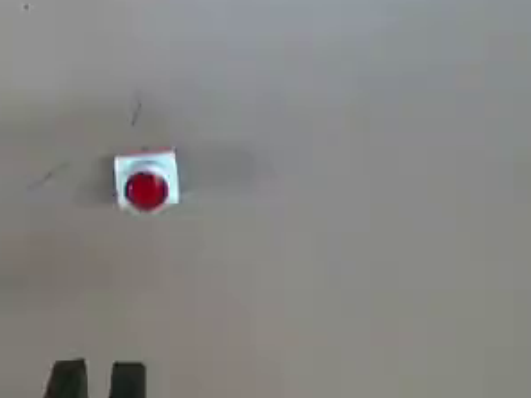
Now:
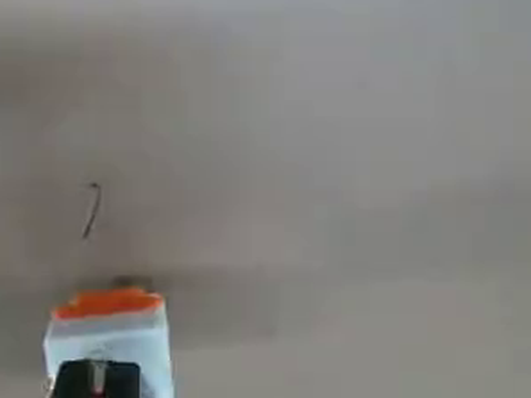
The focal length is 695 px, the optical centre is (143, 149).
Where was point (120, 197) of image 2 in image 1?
[154, 101]
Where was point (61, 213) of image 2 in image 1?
[122, 109]
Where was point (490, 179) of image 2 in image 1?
[354, 95]
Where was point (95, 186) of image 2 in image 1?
[141, 95]
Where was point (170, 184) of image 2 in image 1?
[181, 94]
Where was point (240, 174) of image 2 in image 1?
[219, 89]
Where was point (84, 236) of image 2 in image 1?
[134, 122]
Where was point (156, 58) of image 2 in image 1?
[175, 26]
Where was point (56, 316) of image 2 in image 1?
[121, 155]
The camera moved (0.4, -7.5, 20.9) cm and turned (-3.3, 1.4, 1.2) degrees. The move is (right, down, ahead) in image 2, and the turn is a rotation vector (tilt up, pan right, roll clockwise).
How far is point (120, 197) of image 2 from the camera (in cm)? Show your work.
In image 1: (154, 101)
Lens distortion: small
Corrected for the turn = (154, 101) rotated by (3.3, -1.4, -1.2) degrees = (136, 61)
Shift in y = 61 - 197 = -136 px
Pixels from centre = 61 - 149 = -88 px
Depth = (focal length · move down - pixels from centre · move ahead) / shift = (695 · (-7.5) - (-88) · 20.9) / (-136) = (-5212.5 - (-1839.2)) / (-136) = -3373.3 / (-136) = 24.8 cm
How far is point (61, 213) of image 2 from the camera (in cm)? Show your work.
In image 1: (122, 109)
Lens distortion: small
Corrected for the turn = (122, 109) rotated by (3.3, -1.4, -1.2) degrees = (104, 69)
Shift in y = 69 - 213 = -144 px
Pixels from centre = 69 - 149 = -80 px
Depth = (focal length · move down - pixels from centre · move ahead) / shift = (695 · (-7.5) - (-80) · 20.9) / (-144) = (-5212.5 - (-1672)) / (-144) = -3540.5 / (-144) = 24.6 cm
